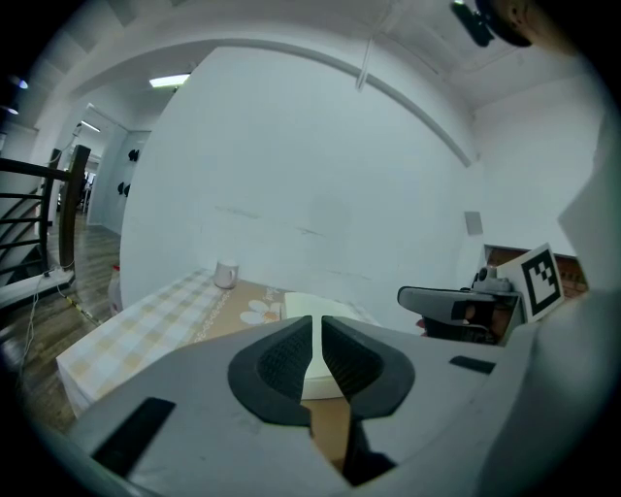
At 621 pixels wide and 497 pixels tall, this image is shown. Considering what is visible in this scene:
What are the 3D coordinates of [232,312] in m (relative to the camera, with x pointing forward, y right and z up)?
(0.371, -0.233, -0.190)

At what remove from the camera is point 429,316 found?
4.93 inches

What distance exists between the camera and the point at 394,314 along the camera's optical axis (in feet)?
2.70

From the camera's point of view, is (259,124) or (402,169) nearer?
(259,124)

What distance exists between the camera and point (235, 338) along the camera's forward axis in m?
0.07

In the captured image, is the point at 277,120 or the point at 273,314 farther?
the point at 277,120

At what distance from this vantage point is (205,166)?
518 mm

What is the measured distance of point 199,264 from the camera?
0.56 metres

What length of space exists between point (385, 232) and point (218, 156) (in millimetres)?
901

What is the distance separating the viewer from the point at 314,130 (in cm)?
60.1

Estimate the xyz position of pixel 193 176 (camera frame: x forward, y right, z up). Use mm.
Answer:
(511, -537, 317)

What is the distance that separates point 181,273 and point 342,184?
2.847ft

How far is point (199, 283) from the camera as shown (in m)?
0.44

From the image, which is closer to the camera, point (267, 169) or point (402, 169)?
point (267, 169)

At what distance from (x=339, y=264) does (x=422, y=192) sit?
0.72 meters

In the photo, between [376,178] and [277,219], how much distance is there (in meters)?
0.56

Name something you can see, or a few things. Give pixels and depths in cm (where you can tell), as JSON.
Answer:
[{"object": "worktop", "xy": [146, 330]}, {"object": "white cup", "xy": [226, 276], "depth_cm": 47.1}, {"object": "cream box", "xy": [301, 303], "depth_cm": 45.3}]

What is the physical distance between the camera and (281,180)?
600 millimetres
